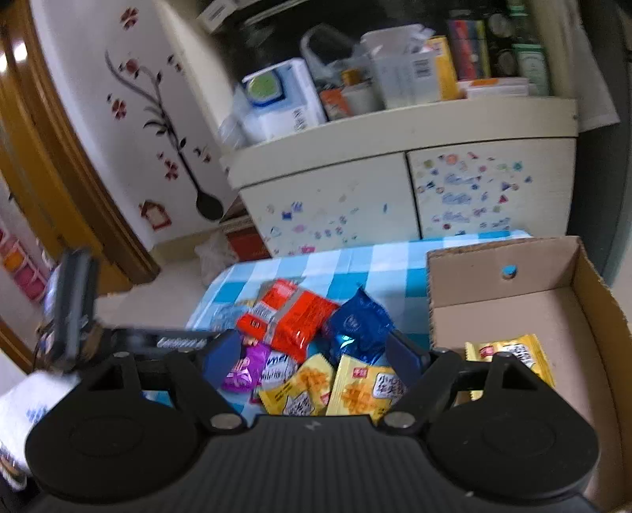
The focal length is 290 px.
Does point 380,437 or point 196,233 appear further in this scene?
point 196,233

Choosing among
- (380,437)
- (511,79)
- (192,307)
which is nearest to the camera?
(380,437)

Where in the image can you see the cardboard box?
(593, 308)

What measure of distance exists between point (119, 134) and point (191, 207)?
0.473 m

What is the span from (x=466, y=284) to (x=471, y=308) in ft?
0.101

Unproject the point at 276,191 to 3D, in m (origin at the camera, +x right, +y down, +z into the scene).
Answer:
(-0.056, -0.114, 0.439)

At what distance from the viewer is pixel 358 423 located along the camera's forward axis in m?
0.055

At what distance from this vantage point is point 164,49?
69.6 cm

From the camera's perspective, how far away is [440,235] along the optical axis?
16.57 inches

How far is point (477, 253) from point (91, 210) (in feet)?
4.716

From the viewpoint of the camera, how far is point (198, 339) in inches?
7.80

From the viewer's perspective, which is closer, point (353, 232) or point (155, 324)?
point (353, 232)

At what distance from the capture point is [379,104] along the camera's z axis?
34.9 cm

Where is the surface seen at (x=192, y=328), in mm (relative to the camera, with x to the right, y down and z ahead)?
(-204, 106, 462)

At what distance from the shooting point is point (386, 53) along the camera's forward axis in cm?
26.4

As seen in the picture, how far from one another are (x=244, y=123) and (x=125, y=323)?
3.750 ft

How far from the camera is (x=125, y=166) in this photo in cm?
104.6

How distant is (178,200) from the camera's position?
1.122m
